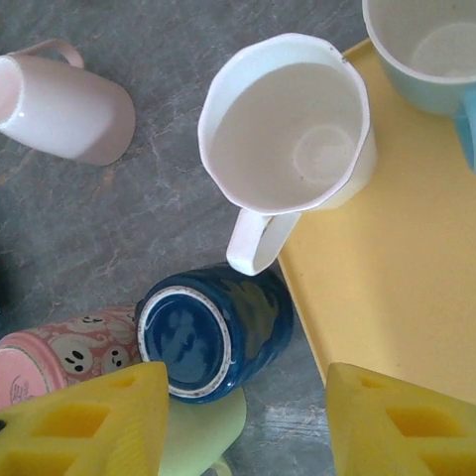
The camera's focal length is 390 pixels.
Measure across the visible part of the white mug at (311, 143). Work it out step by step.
True span ≈ 8.0 cm
Endpoints: (207, 170), (370, 128)
Span in the image = √((370 - 207)² + (170 - 128)²) = 168 px
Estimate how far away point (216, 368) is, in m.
0.23
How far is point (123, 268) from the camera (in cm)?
37.1
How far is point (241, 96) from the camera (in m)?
0.20
